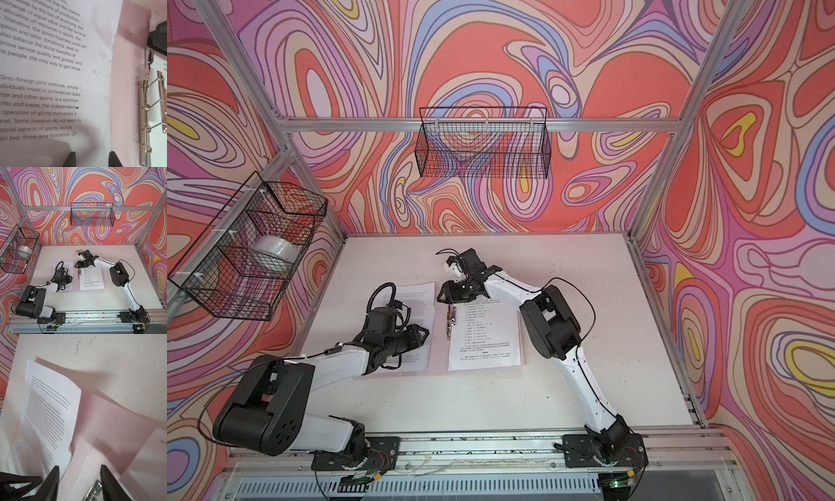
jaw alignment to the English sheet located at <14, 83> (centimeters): left: 5; up: 6
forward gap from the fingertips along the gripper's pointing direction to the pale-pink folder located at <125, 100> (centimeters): 5
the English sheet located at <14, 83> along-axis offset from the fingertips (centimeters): 2
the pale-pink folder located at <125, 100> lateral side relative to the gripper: right
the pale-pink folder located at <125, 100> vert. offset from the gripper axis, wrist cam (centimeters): up: 2
